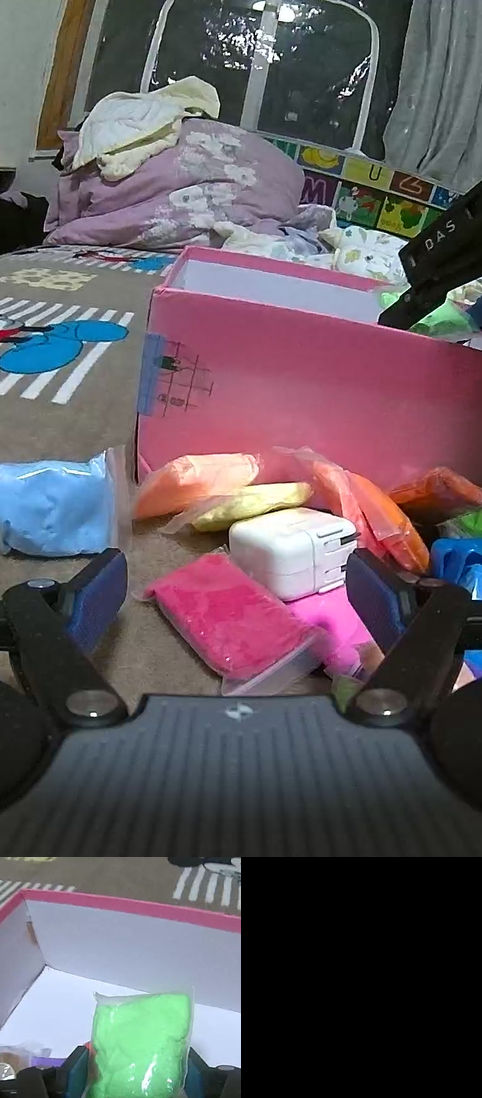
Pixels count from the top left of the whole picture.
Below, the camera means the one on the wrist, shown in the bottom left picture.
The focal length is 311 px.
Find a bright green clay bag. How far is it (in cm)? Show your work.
Pixel: (144, 1043)
Opposite edges: (91, 1043), (187, 1056)
Apparent span = √((187 - 91)² + (1056 - 1043)²) = 97 px
Actual span ≈ 4.0 cm
Distance = focal length × actual span / apparent span = 311 × 4.0 / 97 = 12.8 cm
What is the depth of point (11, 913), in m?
0.268
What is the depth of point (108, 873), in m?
0.505
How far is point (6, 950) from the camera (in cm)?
27.5
